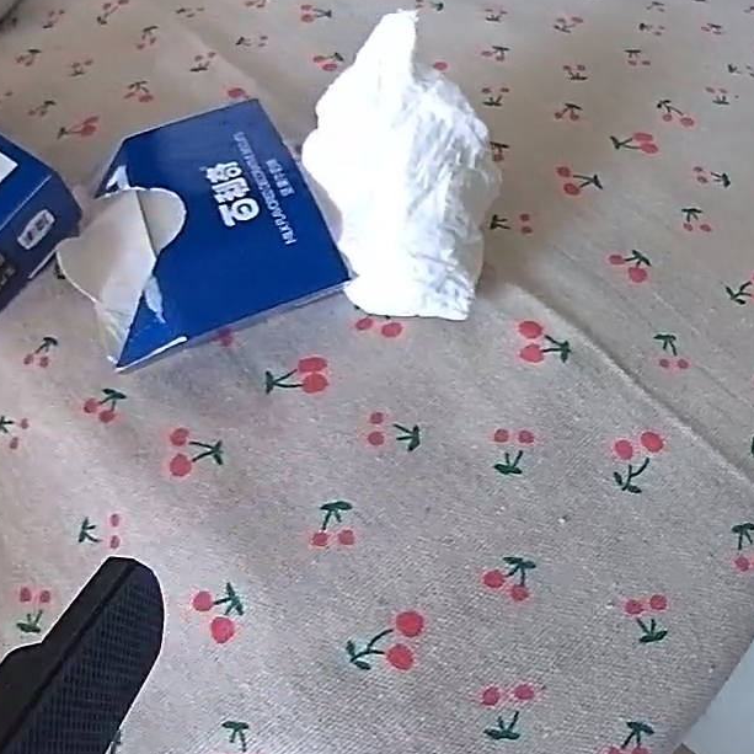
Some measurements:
* **width (the white tissue located at 402,167):** 48 millimeters
* **the white tissue located at 402,167 real-world length:** 75 millimeters
